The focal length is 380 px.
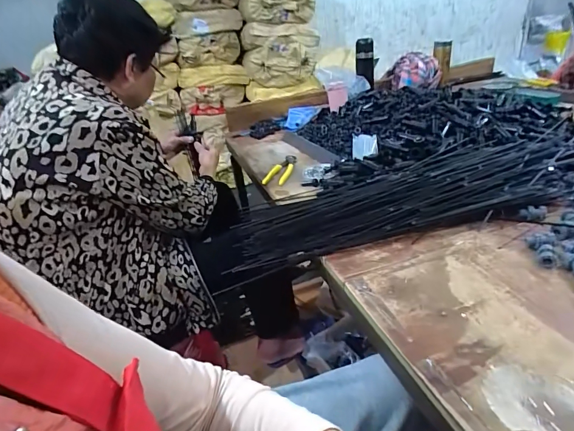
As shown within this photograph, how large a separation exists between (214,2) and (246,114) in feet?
4.020

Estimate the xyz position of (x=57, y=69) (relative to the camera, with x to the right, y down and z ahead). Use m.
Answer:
(-0.440, -0.280, 0.721)

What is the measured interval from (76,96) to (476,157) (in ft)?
2.498

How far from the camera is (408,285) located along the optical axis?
0.524 m

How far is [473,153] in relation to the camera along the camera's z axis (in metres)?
0.750

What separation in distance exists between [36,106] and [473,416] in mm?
815

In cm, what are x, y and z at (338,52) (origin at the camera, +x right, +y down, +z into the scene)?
(33.4, -104.6, 241.9)

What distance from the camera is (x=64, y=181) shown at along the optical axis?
0.687 metres

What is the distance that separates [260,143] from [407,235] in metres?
0.633

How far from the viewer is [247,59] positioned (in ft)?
7.103

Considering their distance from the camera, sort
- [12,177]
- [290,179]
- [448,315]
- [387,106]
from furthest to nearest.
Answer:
[387,106]
[290,179]
[12,177]
[448,315]

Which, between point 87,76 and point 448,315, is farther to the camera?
point 87,76

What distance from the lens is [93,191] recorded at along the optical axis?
709 millimetres

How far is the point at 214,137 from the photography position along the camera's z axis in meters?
2.383

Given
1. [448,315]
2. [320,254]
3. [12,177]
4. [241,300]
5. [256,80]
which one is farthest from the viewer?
[256,80]

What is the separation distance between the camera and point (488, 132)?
822 mm

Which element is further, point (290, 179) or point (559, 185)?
point (290, 179)

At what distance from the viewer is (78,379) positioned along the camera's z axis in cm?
19.6

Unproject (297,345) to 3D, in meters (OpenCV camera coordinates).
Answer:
(0.031, 0.383, 1.109)

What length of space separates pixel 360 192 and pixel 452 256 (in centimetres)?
21.9

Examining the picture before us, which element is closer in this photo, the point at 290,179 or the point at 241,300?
the point at 290,179

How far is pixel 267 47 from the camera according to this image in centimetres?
210.4

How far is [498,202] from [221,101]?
6.187ft
